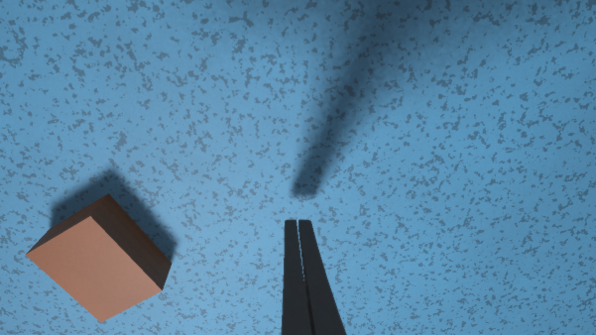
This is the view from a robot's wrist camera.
1. distance left right from fingers to the block at x=102, y=259?
Options: 3 inches to the left | 3 inches to the right
3 inches to the left
2. quick check: the surface at x=361, y=60 left or right of the tool tip
Options: left | right
right
3. Report the horizontal and vertical correction that brings the gripper in line with the surface at x=589, y=8.
Options: 4 inches to the left; 3 inches down | 4 inches to the right; 3 inches up | 4 inches to the left; 3 inches up | 4 inches to the right; 3 inches down
4 inches to the right; 3 inches up
4. Relative to the claw's center line in the wrist camera, how far up or down is the surface at x=361, y=60?
Options: 2 inches down | 2 inches up
2 inches up
